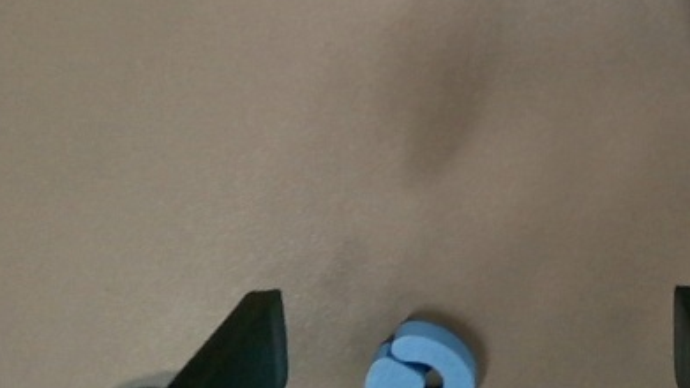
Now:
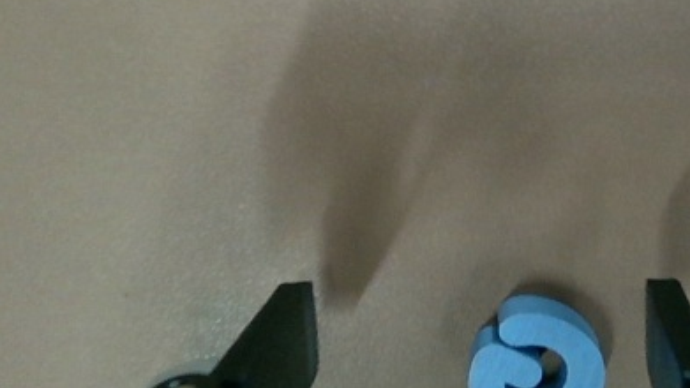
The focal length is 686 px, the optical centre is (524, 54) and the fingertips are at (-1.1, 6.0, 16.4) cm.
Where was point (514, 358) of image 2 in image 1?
[402, 371]
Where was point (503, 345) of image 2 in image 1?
[394, 359]
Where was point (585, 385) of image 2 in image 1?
out of view
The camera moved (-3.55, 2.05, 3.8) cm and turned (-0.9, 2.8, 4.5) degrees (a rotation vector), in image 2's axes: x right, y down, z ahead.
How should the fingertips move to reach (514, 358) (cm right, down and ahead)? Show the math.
Same point in image 1: (402, 371)
Lens distortion: small
Corrected for the turn = (402, 371) rotated by (0.9, -2.8, -4.5) degrees = (393, 371)
Disparity in x = 393 - 514 = -121 px
Pixels from centre = 393 - 524 = -131 px
Depth = (focal length * move right - pixels from centre * move ahead) / disparity = (686 * (-3.55) - (-131) * 3.8) / (-121) = (-2435.3 - (-497.8)) / (-121) = -1937.5 / (-121) = 16.0 cm
Right of the camera = (x - centre x) * depth / focal length = (514 - 524) * 16.0 / 686 = -0.2 cm
Down from the camera = (y - centre y) * depth / focal length = (358 - 54) * 16.0 / 686 = 7.1 cm
Offset = (right, down, depth) - fingertips = (-0.2, 7.1, 16.0) - (-1.1, 6.0, 16.4) = (0.9, 1.1, -0.4) cm
Would closing now pinch that exact spot? maybe
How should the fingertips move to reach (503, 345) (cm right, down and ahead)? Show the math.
Same point in image 1: (394, 359)
Lens distortion: small
Corrected for the turn = (394, 359) rotated by (0.9, -2.8, -4.5) degrees = (384, 360)
Disparity in x = 384 - 503 = -119 px
Pixels from centre = 384 - 524 = -140 px
Depth = (focal length * move right - pixels from centre * move ahead) / disparity = (686 * (-3.55) - (-140) * 3.8) / (-119) = (-2435.3 - (-532)) / (-119) = -1903.3 / (-119) = 16.0 cm
Right of the camera = (x - centre x) * depth / focal length = (503 - 524) * 16.0 / 686 = -0.5 cm
Down from the camera = (y - centre y) * depth / focal length = (345 - 54) * 16.0 / 686 = 6.8 cm
Offset = (right, down, depth) - fingertips = (-0.5, 6.8, 16.0) - (-1.1, 6.0, 16.4) = (0.6, 0.8, -0.4) cm
Would closing now pinch that exact spot? yes
